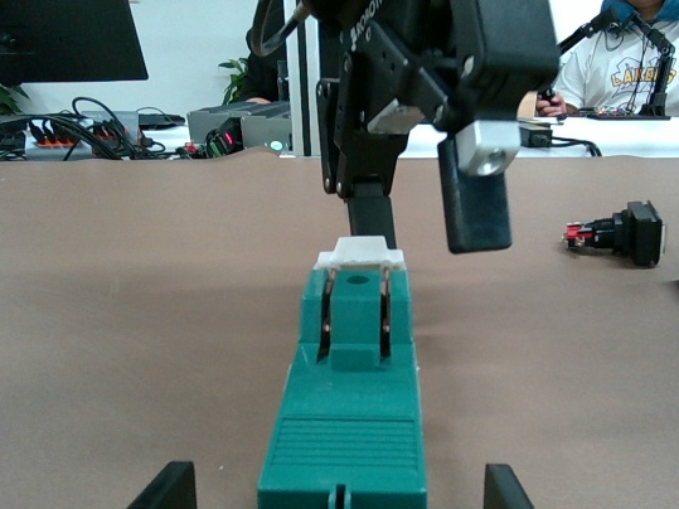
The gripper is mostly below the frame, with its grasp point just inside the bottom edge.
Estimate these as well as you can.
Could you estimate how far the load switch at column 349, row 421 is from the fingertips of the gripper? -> The gap between the jaw tips and the load switch at column 349, row 421 is about 3.5 cm.
